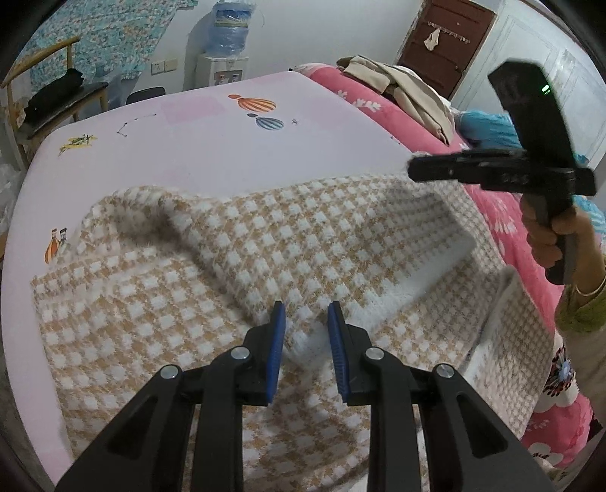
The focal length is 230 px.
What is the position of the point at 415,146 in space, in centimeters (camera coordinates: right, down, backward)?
(19.9, -19.1, -34.5)

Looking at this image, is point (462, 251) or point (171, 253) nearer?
point (171, 253)

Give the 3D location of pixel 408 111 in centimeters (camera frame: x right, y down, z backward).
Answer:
(23.5, -31.9, -40.9)

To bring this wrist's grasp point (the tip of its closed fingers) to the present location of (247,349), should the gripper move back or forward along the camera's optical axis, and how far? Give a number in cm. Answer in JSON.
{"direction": "back", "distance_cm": 5.3}

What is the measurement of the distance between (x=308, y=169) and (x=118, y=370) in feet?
0.794

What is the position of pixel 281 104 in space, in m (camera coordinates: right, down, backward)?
(-0.036, -0.251, -0.331)

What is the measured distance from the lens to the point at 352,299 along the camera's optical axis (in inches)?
4.94

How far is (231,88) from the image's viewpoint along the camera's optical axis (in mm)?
340

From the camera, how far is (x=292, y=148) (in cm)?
26.2

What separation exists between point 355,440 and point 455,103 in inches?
107.82

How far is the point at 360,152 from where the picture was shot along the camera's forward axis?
28.8 centimetres

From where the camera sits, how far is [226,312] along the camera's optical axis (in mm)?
116

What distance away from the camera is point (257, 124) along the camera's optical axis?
280 millimetres

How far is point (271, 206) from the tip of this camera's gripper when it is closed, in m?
0.071

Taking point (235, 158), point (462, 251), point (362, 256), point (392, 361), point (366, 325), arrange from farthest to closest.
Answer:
point (235, 158) > point (462, 251) > point (362, 256) > point (366, 325) > point (392, 361)

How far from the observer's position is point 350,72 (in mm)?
417

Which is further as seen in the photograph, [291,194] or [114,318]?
[291,194]

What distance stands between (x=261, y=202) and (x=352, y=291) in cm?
8.0

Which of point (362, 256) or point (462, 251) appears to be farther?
point (462, 251)

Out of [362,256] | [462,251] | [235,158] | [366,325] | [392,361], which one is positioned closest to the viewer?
[392,361]

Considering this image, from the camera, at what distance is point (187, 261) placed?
0.410ft

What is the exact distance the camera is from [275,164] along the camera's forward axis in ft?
0.766

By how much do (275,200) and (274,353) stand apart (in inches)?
3.98

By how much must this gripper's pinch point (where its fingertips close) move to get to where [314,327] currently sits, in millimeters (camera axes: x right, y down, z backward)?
(6, 3, 16)

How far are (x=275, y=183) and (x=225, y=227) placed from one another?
101 millimetres

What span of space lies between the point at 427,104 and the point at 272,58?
4.538 ft

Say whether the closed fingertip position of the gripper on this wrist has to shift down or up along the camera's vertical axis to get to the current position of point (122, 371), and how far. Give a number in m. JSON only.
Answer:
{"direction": "down", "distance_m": 0.019}
